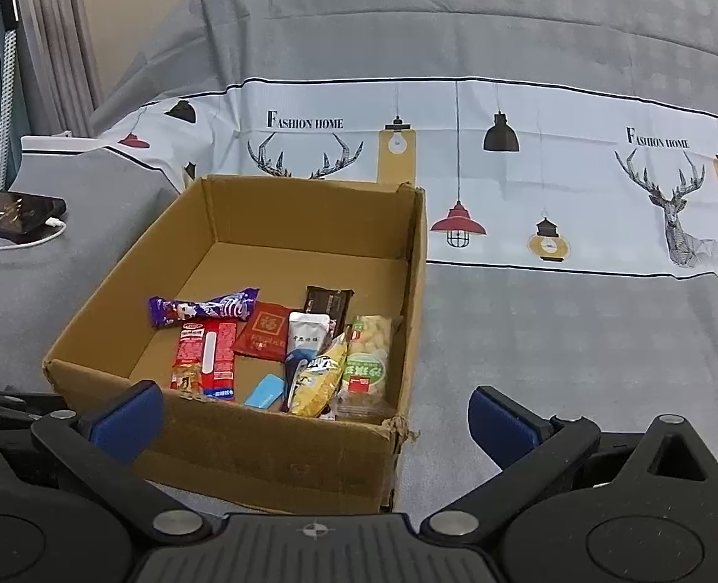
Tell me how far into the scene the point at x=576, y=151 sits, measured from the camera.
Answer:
Approx. 66.8 cm
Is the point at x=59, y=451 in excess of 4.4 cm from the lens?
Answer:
Yes
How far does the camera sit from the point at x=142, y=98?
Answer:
Approx. 78.2 cm
